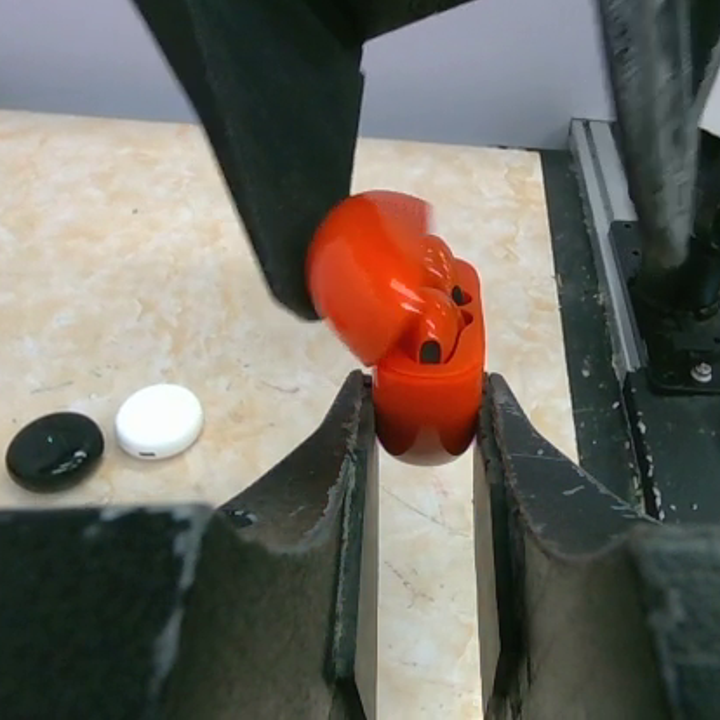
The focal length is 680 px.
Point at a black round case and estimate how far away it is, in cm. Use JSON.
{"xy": [56, 449], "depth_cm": 36.7}
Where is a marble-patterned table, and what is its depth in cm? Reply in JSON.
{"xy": [20, 270], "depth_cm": 51.2}
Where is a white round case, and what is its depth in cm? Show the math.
Location: (160, 421)
Edge pixels: (115, 421), (202, 421)
Span in pixels = 202 - 115 = 87 px
Physical span ~ 4.8 cm
Distance from the camera = focal length * physical span / span in pixels = 680 * 4.8 / 87 = 37.5 cm
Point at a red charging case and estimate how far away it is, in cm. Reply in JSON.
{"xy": [423, 400], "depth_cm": 11.2}
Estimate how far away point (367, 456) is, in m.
0.117
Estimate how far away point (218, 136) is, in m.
0.122
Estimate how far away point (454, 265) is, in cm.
13.6
